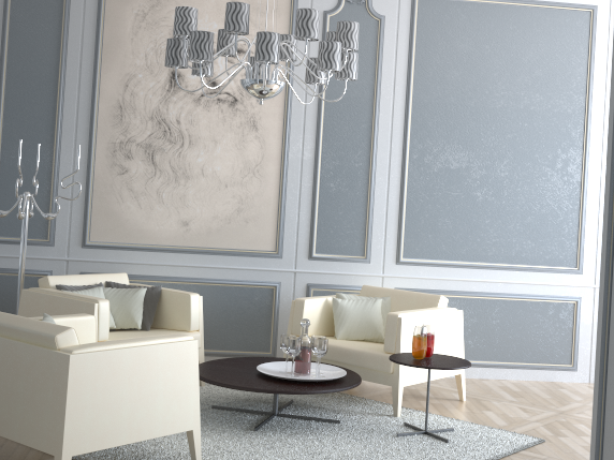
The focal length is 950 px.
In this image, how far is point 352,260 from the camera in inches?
249

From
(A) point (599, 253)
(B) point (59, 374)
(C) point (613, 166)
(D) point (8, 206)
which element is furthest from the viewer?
(A) point (599, 253)

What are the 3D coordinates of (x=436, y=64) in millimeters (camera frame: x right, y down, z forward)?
(870, -1111, 6333)

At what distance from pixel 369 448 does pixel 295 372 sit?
2.12 ft

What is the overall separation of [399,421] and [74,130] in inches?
110

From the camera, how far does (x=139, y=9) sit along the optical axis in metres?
6.13

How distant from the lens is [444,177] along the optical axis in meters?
6.38

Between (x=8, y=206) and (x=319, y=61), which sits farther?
(x=8, y=206)

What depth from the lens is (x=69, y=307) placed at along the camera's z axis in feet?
17.0

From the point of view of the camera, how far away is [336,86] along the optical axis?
6277 mm

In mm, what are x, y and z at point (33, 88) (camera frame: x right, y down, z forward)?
(-1752, -910, 6086)

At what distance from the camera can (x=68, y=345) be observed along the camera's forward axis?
12.1ft

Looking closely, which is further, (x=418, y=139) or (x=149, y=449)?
(x=418, y=139)

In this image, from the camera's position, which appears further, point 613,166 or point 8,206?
point 8,206

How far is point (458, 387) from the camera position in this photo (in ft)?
18.8

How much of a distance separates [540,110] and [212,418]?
3106 millimetres

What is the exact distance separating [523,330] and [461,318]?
3.16 ft

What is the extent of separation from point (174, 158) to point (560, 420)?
287 centimetres

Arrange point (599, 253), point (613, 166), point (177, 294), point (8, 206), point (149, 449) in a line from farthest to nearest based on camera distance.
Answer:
point (599, 253)
point (8, 206)
point (177, 294)
point (149, 449)
point (613, 166)

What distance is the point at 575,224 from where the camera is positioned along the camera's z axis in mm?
6479

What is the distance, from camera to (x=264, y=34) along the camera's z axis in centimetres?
438

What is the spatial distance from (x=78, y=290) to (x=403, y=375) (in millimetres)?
1911

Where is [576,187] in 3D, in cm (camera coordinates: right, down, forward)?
(184, -29, 647)
